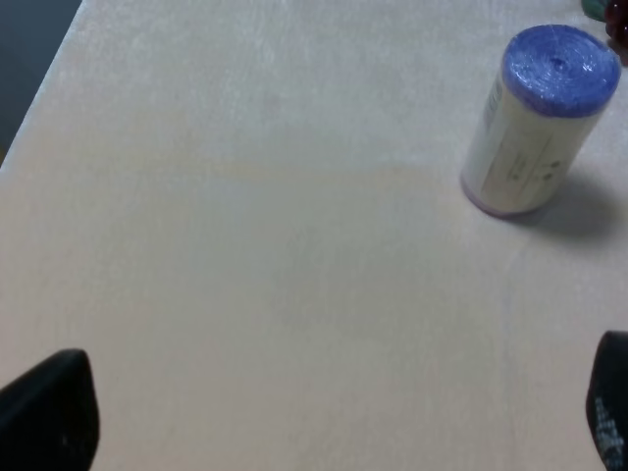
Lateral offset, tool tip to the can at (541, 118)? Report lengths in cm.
11.9 cm to the right
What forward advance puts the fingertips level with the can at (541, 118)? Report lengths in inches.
8.9 in
